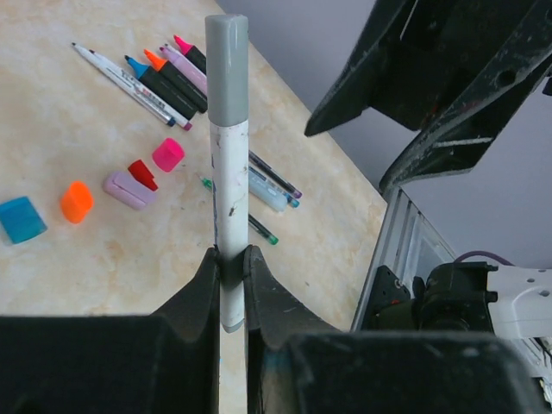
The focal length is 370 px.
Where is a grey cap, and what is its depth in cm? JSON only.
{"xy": [225, 26], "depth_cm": 10.3}
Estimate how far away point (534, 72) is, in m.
0.195
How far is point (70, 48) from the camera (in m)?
0.387
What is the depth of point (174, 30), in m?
0.505
